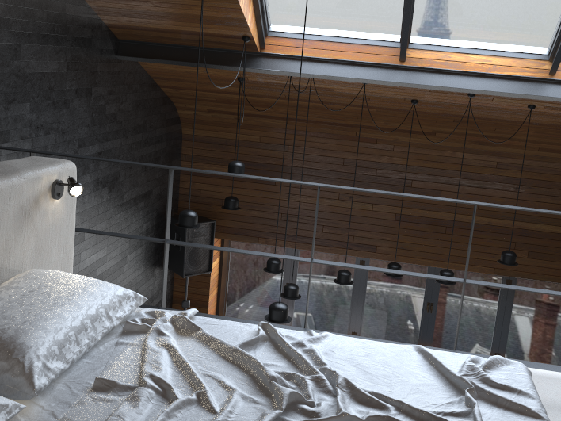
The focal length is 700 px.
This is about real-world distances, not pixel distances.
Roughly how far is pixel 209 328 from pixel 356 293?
708cm

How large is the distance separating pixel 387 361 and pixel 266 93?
5.52 m

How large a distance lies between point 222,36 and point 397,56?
1591mm

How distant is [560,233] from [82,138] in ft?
18.7

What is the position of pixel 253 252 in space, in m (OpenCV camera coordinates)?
(-0.17, 0.26, 4.40)

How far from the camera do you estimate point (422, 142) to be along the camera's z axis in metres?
8.37

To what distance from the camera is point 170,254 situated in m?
8.88

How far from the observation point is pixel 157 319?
8.50ft

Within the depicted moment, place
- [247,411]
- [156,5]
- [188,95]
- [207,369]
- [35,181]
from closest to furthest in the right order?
[247,411], [207,369], [35,181], [156,5], [188,95]

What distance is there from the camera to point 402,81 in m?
6.31

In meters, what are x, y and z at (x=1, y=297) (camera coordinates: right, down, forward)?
(-0.90, 0.28, 2.30)

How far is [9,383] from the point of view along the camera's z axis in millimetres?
1981

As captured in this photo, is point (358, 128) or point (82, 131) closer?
point (82, 131)

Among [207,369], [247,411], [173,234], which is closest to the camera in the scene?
[247,411]

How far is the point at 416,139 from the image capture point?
8340 mm

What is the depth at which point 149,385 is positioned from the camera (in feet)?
6.85

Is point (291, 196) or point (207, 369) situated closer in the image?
point (207, 369)

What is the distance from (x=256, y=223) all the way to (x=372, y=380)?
22.5ft

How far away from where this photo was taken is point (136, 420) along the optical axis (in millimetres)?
1941

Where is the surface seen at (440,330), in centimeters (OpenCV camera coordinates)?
(215, 161, 946)

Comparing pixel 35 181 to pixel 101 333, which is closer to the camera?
pixel 101 333

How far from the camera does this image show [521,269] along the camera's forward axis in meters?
8.65

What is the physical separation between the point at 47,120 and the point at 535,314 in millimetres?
6667
